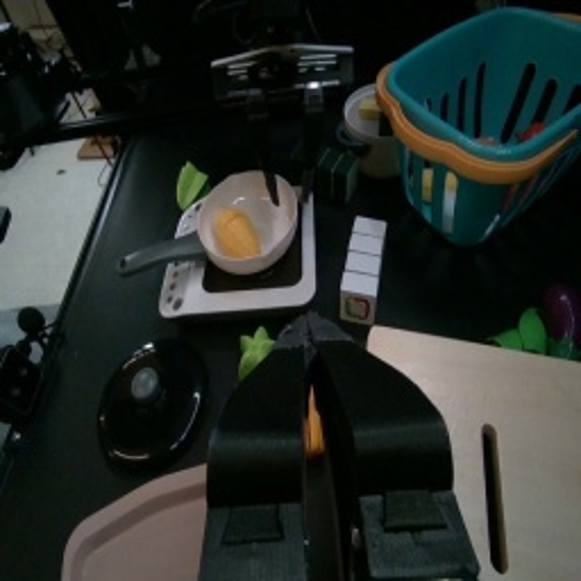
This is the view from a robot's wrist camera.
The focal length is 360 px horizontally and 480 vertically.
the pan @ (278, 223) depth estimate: 0.411 m
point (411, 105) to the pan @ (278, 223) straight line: 0.168 m
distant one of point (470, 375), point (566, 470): Point (470, 375)
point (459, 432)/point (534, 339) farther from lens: Point (534, 339)
